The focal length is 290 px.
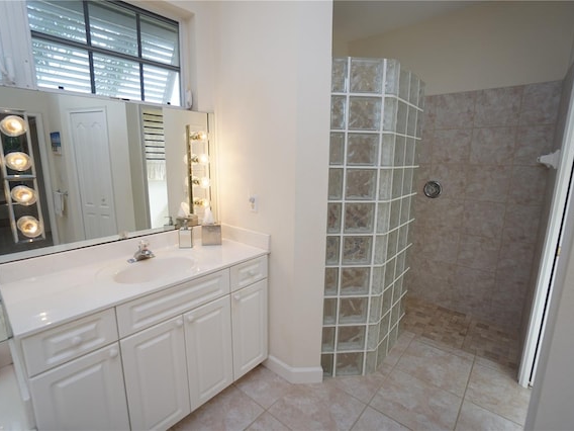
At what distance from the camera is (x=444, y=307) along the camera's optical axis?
280 centimetres

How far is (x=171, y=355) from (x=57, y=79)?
1.53 metres

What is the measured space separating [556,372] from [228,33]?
7.47 ft

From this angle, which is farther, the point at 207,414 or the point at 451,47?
the point at 451,47

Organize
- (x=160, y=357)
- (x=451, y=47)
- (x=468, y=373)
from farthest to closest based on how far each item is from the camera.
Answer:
(x=451, y=47) > (x=468, y=373) > (x=160, y=357)

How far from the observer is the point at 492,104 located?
235 centimetres

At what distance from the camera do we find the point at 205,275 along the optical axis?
4.92 feet

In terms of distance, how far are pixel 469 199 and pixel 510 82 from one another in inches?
37.6

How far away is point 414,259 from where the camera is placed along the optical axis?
9.55ft

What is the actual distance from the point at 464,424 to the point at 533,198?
1732 mm

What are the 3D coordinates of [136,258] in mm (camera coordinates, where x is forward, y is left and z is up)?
(1651, 857, -245)

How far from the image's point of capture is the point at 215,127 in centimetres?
208

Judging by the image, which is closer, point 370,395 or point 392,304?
point 370,395

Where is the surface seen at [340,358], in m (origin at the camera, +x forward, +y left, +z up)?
(1.94, -0.35, -0.96)

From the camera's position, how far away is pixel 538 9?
2.06m

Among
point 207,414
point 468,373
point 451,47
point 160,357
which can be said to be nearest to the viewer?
point 160,357

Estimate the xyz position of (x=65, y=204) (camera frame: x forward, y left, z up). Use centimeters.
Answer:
(152, 117, 6)

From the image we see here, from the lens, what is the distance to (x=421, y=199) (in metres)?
2.80

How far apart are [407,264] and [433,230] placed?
685 millimetres

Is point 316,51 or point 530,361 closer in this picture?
point 316,51

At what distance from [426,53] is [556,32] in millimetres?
862

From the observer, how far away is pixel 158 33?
1881 mm

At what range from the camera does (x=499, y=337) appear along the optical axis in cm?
236
